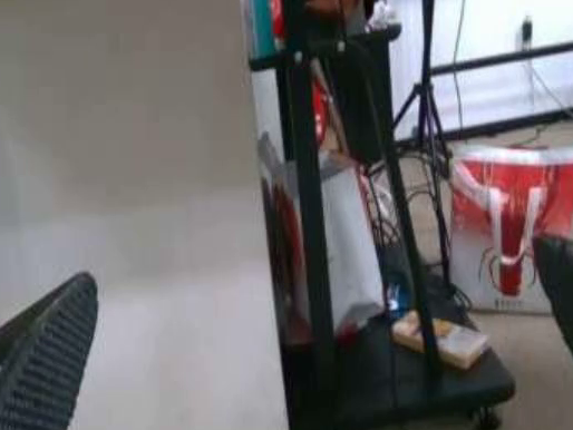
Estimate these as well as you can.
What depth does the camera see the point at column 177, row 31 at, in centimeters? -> I'd estimate 78.5 cm.
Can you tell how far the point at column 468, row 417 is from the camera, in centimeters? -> Depth: 107.3 cm.
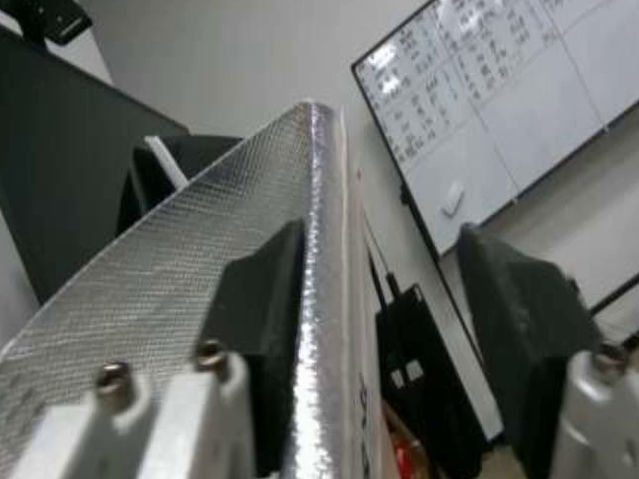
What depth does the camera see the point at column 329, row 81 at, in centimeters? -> I'd estimate 266.6 cm.
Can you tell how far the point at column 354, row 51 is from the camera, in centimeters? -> Depth: 263.9 cm.
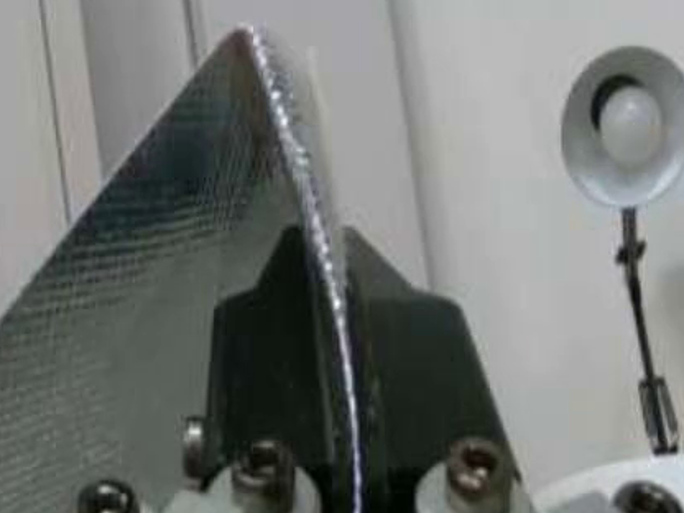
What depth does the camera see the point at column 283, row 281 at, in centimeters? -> I'd estimate 11.9 cm.
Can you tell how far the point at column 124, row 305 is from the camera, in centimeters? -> Depth: 17.1 cm.
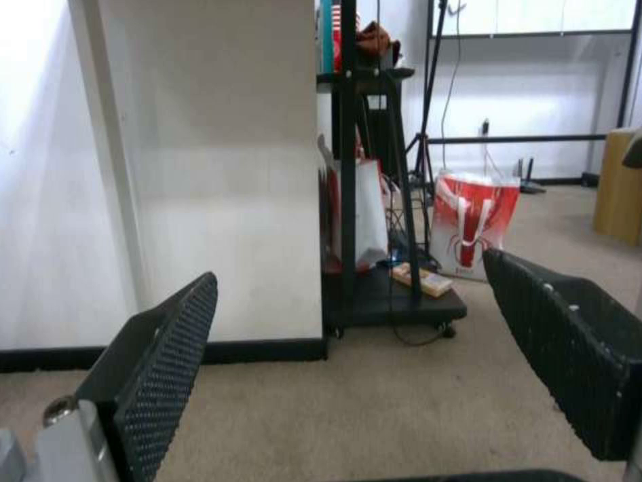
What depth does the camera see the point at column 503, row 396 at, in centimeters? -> I'd estimate 76.6 cm.
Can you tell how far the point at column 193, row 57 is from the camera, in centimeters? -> Depth: 73.9 cm.
